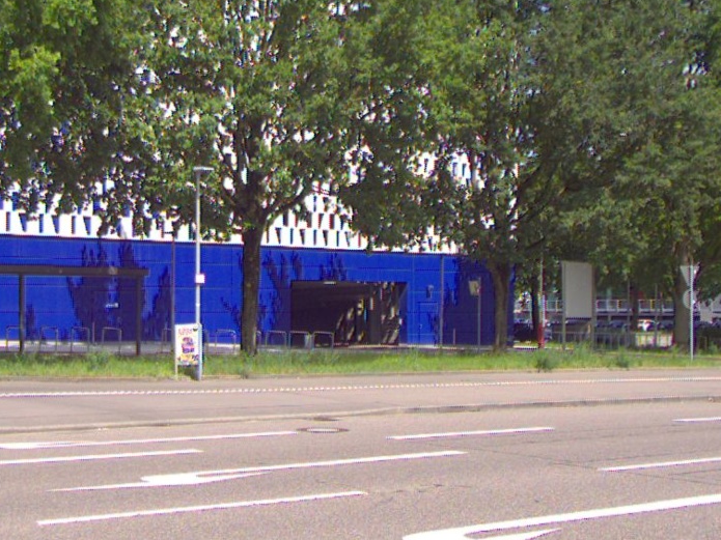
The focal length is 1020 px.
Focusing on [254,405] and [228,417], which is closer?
[228,417]

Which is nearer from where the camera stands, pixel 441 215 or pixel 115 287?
pixel 441 215

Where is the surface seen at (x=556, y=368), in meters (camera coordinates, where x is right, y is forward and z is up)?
(5.07, 28.90, -2.57)

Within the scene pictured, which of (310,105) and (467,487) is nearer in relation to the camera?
(467,487)

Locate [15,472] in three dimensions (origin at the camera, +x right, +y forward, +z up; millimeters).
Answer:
(-3148, 8928, -1784)

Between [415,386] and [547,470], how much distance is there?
1174 centimetres

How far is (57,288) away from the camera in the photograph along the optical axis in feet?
129

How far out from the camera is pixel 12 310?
3790 cm

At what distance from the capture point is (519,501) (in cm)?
827

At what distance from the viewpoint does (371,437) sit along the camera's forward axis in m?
13.1

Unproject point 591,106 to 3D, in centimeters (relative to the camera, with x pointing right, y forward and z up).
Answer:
(688, 3373, 482)

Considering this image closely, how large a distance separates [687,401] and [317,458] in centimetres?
1199

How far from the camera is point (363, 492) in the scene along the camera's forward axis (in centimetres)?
854

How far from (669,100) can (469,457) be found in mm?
25995

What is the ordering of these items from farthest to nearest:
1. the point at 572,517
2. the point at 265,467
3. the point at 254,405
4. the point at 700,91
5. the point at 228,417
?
1. the point at 700,91
2. the point at 254,405
3. the point at 228,417
4. the point at 265,467
5. the point at 572,517

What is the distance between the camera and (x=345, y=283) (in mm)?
55458

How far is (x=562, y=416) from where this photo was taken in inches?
667

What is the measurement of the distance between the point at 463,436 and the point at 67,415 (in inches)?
232

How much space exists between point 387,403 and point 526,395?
3573 millimetres

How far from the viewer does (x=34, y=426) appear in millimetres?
14107

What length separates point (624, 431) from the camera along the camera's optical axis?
557 inches

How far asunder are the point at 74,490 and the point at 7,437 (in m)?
4.92

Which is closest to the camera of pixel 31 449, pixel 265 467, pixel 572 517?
pixel 572 517
